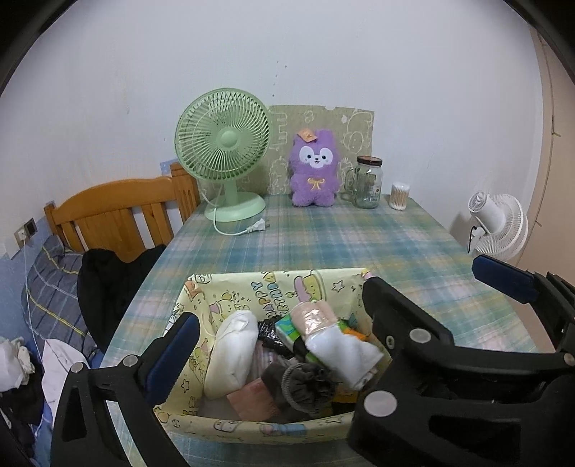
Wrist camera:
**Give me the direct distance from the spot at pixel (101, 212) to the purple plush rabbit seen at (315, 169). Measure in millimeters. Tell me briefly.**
I'd say 835 millimeters.

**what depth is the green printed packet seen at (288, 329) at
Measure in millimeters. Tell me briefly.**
Approximately 196 millimeters.

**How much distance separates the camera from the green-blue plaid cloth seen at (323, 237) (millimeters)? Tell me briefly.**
The camera is 466 millimeters from the green-blue plaid cloth seen at (323, 237).

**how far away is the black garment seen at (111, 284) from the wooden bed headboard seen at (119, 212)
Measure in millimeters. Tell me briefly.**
Straight line: 274 millimeters.

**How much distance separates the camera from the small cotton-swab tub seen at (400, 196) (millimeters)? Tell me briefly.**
569 millimeters.

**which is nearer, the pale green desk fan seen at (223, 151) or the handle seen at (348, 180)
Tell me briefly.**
the pale green desk fan

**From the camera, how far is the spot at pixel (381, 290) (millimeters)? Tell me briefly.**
It's roughly 86 millimeters from the lens.

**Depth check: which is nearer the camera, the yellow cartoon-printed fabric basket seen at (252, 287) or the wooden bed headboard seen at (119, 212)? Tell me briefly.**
The yellow cartoon-printed fabric basket is closer.

